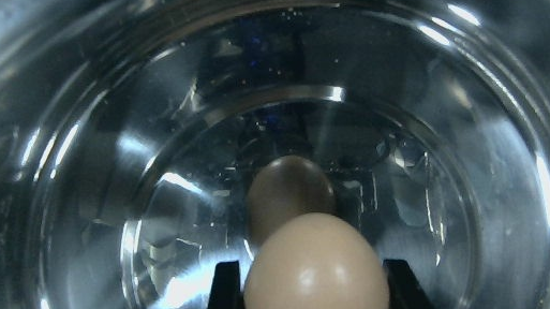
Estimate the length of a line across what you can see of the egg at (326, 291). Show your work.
Real size ≈ 4.0 cm
Edge pixels: (243, 291), (388, 291)
Size in the image = 388 - 243 = 145 px
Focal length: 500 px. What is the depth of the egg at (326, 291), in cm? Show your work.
Depth = focal length · real size / size in the image = 500 · 4.0 / 145 = 13.8 cm
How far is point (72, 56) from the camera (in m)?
0.123
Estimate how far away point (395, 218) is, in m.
0.184
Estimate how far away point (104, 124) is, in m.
0.156
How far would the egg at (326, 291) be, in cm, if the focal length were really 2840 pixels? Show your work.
Depth = focal length · real size / size in the image = 2840 · 4.0 / 145 = 78.3 cm
